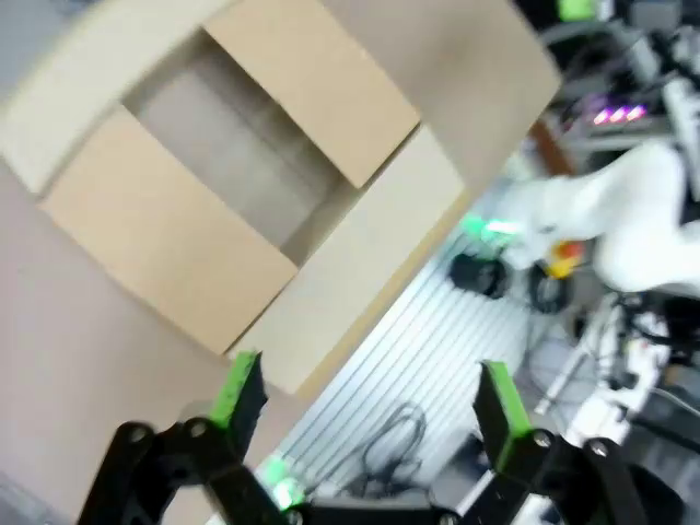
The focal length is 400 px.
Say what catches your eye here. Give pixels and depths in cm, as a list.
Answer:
- box (165,242): 34.6 cm

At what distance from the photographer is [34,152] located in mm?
283

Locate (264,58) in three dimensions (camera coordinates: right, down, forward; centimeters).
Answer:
(-8.7, -21.0, 35.3)

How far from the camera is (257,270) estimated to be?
38.4cm

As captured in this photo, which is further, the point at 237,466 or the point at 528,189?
the point at 528,189

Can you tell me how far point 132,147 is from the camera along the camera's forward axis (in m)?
0.314

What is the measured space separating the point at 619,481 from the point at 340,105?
400mm

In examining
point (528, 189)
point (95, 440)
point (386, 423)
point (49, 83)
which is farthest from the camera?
point (386, 423)

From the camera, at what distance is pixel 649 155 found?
494 millimetres

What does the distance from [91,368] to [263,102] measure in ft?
1.337

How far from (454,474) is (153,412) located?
2.496 feet

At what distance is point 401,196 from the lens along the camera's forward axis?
44.7 centimetres

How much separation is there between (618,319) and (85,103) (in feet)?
3.936

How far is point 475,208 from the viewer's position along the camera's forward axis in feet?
2.631

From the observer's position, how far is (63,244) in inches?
15.51

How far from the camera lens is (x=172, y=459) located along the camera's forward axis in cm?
8.6

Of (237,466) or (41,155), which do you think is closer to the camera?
(237,466)

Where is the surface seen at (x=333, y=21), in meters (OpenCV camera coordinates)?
(-0.020, -0.275, 0.382)
